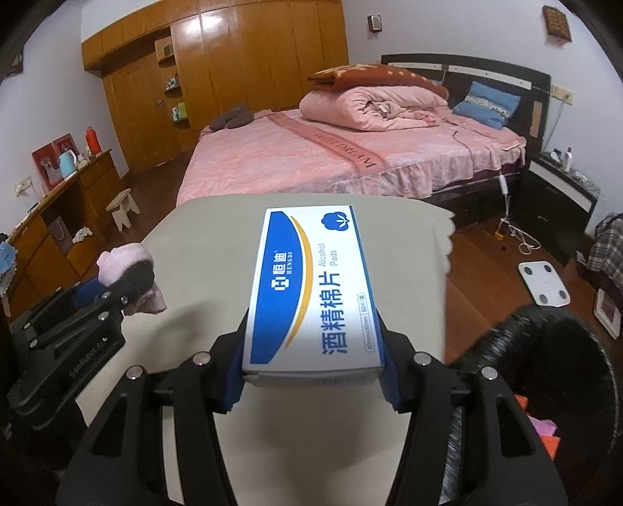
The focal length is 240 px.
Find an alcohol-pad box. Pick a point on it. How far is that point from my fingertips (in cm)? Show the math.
Where the fingertips would meet: pixel (314, 320), depth ≈ 12.9 cm
Alcohol-pad box: pixel (312, 325), depth ≈ 9.1 cm
Forward = object depth − fingertip depth = 9.1 − 12.9 = -3.8 cm
Right of the fingertips ≈ -0.1 cm
Down from the fingertips ≈ -0.9 cm
Total distance = √(forward² + right² + down²) = √((-3.8)² + (-0.1)² + (-0.9)²) = 3.9 cm
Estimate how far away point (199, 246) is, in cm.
38.1
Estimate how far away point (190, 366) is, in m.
0.068
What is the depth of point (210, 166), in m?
0.869
